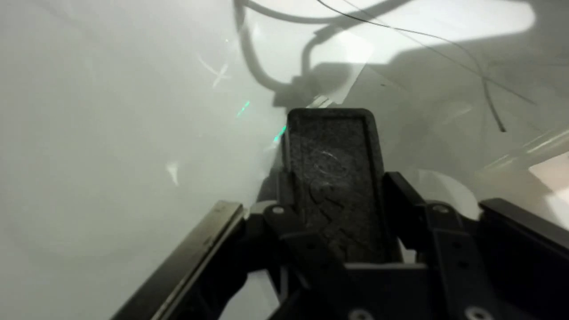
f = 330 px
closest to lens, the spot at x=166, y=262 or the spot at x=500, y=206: The spot at x=166, y=262
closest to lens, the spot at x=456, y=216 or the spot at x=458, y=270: The spot at x=458, y=270
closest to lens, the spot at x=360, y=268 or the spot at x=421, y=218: The spot at x=360, y=268
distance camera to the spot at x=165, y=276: 0.087 m
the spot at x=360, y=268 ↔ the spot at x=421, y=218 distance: 0.045 m
